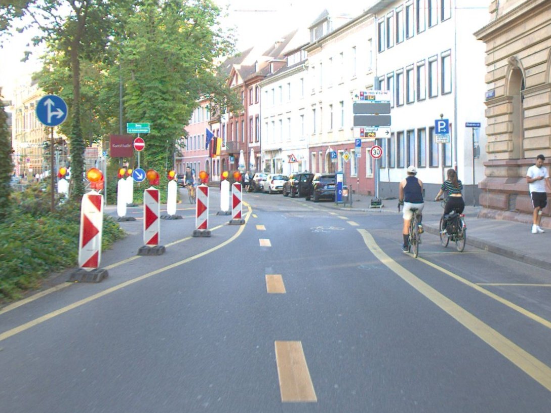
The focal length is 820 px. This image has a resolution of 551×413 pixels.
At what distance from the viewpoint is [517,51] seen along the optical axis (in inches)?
909

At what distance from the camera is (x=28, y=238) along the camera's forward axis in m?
12.1

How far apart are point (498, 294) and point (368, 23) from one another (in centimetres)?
4461

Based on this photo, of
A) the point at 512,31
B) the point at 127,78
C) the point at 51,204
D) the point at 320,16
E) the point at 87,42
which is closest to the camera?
the point at 51,204

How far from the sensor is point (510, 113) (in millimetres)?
23915

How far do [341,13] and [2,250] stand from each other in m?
55.0

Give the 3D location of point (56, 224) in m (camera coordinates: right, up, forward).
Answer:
(-4.00, -0.31, 15.36)

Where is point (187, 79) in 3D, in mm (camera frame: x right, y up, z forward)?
(-5211, 7194, 48769)

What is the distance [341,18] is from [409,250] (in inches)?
1945

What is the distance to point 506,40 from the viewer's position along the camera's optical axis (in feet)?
78.3

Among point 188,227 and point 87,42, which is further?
point 188,227

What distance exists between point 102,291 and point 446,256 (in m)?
7.23

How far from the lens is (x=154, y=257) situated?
49.8 feet

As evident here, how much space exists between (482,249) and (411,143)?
2899cm

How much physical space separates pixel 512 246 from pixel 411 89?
98.4 feet

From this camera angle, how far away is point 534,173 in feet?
62.7

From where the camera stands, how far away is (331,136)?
6201cm

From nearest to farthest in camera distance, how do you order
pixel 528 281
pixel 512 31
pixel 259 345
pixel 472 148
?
pixel 259 345, pixel 528 281, pixel 512 31, pixel 472 148

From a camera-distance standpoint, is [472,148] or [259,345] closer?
[259,345]

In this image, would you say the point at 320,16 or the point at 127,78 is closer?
the point at 127,78

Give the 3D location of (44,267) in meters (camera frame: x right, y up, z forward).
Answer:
(-3.15, -0.80, 11.47)

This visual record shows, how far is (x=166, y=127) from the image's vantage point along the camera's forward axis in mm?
40368

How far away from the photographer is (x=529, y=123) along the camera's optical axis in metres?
22.0
